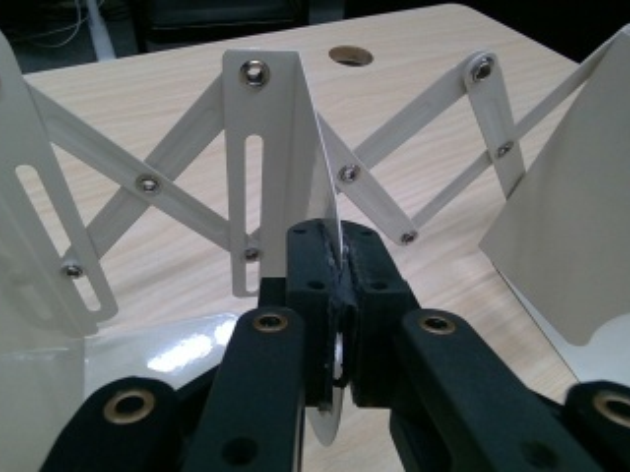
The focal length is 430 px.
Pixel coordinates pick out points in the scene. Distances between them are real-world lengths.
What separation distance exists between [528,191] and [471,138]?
0.163 m

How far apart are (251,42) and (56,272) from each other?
0.385 m

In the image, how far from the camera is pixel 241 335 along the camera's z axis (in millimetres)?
66

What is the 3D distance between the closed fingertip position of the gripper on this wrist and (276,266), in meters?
0.070

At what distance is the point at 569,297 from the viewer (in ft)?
0.794

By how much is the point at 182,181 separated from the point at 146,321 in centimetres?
11.8

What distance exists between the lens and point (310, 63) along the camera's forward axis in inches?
18.02

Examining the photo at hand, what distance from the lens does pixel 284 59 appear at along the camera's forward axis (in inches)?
4.72

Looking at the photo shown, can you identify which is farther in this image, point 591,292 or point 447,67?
point 447,67

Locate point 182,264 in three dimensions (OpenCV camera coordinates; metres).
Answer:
(-0.084, 0.018, 0.265)

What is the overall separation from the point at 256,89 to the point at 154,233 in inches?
7.14

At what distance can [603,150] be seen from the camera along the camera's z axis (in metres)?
0.202

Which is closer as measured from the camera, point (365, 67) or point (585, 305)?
point (585, 305)

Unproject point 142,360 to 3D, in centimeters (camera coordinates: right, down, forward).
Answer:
(-9.1, 6.6, 22.1)

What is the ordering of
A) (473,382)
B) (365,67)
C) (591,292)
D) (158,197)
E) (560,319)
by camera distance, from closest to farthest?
1. (473,382)
2. (158,197)
3. (591,292)
4. (560,319)
5. (365,67)

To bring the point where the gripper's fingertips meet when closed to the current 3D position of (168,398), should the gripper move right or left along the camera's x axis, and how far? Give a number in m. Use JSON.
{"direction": "left", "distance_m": 0.024}

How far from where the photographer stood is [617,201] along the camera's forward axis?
0.203 metres

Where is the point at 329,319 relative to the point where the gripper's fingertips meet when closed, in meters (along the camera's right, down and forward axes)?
(-0.001, 0.008, -0.035)

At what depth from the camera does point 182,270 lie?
0.262 metres

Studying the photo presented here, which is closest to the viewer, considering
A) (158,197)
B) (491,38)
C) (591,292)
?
(158,197)

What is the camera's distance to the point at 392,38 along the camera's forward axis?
519 mm

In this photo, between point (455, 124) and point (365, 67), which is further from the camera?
point (365, 67)

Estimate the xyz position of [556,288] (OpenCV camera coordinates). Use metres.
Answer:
(0.136, 0.029, 0.248)

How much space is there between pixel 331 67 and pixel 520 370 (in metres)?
0.345

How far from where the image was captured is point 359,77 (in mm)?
448

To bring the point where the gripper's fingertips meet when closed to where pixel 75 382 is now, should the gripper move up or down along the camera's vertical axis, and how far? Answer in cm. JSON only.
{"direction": "down", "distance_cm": 6.5}

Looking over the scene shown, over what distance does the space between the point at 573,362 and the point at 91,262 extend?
10.26 inches
